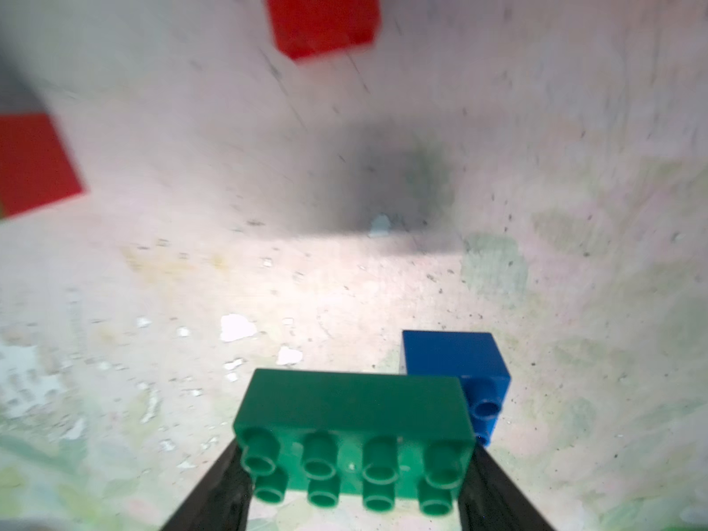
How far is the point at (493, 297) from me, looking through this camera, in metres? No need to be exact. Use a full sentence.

From the viewpoint of this photo, the point at (493, 297) is 0.17 m away.

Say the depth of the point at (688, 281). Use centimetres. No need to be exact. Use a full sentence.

From the viewpoint of this photo, the point at (688, 281) is 16 cm away.

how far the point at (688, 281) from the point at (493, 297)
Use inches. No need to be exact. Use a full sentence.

Measured point to point, the point at (688, 281) and the point at (493, 297) are 4 in apart.

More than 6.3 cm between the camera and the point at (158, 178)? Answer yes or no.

Yes.

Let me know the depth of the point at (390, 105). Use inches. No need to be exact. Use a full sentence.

The depth of the point at (390, 105) is 5 in.

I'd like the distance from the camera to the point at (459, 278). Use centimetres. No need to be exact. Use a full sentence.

The point at (459, 278) sits 16 cm from the camera.

